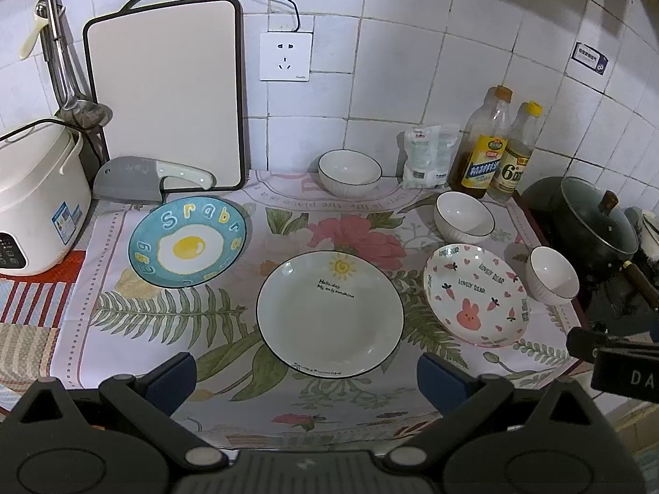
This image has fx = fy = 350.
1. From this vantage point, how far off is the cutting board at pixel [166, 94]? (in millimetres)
497 mm
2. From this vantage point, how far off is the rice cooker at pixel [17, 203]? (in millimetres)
379 mm
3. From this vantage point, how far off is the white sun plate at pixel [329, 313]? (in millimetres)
515 mm
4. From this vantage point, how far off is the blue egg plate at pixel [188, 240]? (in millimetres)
579 mm
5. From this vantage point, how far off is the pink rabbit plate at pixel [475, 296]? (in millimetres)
554 mm
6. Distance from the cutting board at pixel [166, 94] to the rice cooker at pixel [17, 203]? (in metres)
0.304 m
